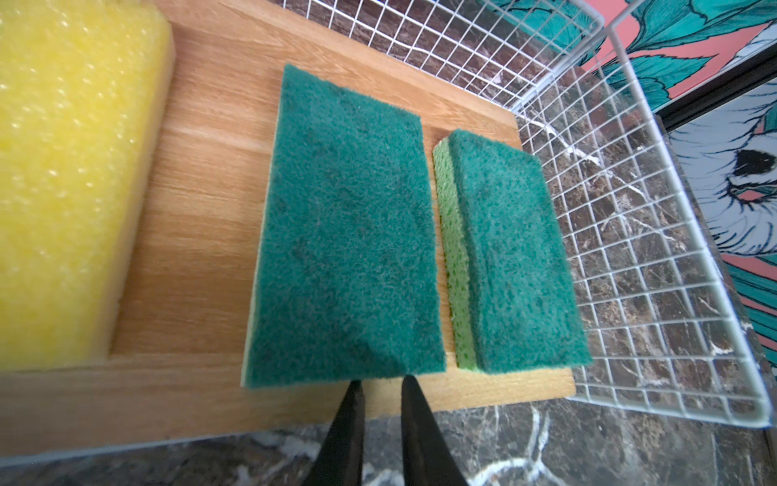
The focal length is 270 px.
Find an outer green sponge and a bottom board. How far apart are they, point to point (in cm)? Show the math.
Outer green sponge: at (513, 260), depth ≈ 13.6 cm
Bottom board: at (201, 211), depth ≈ 10.3 cm
Gap across the image ≈ 13.5 cm
Depth gap = 13.6 - 10.3 = 3.3 cm
Distance = √(gap across the image² + depth gap²) = √(13.5² + 3.3²) = 13.9 cm
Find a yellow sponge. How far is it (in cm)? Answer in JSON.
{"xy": [63, 168], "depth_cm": 7.4}
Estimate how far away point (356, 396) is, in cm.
8.3
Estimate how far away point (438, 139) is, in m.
0.174
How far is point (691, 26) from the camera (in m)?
0.357
